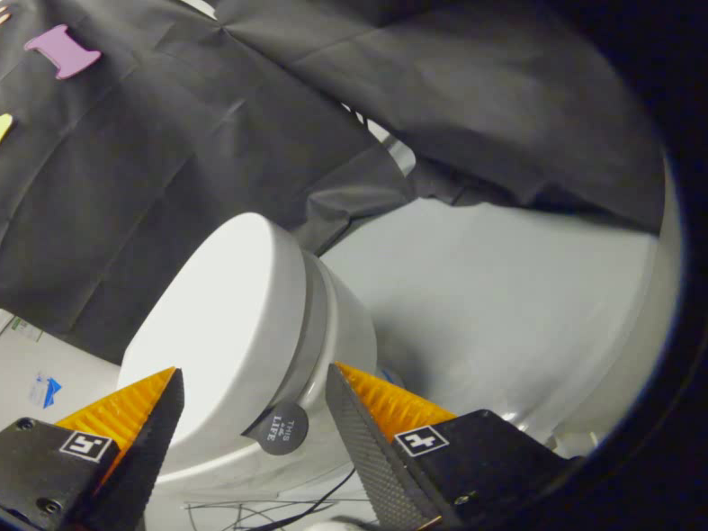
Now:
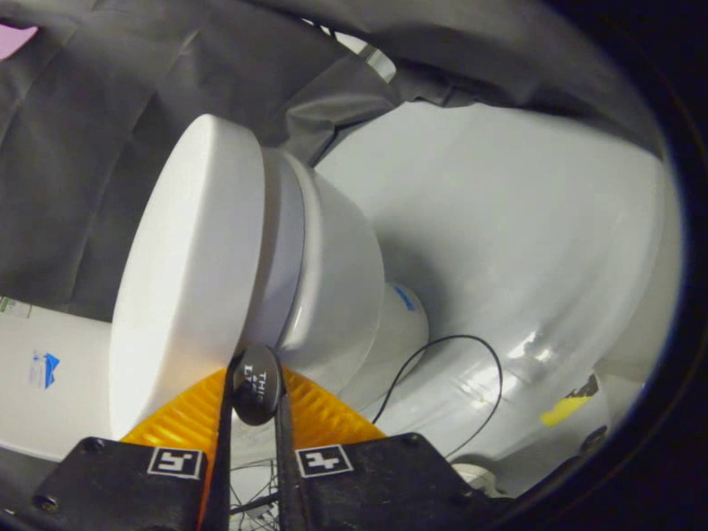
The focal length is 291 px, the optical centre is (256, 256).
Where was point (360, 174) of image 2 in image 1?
[365, 267]
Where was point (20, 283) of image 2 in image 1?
[23, 301]
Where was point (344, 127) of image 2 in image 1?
[358, 218]
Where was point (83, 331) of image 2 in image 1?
[90, 367]
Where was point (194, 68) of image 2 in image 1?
[234, 138]
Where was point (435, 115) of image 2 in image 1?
[444, 214]
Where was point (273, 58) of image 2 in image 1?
[308, 141]
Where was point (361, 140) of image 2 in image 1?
[371, 234]
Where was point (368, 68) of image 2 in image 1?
[389, 159]
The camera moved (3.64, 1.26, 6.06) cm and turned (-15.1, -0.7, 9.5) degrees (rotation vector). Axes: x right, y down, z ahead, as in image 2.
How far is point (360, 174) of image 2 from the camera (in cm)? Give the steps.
Match in image 1: (365, 267)
Lens distortion: too large to triangulate
Depth ≈ 63.6 cm
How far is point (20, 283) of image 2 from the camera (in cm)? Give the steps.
Match in image 1: (23, 301)
Lens distortion: too large to triangulate
Depth ≈ 81.7 cm
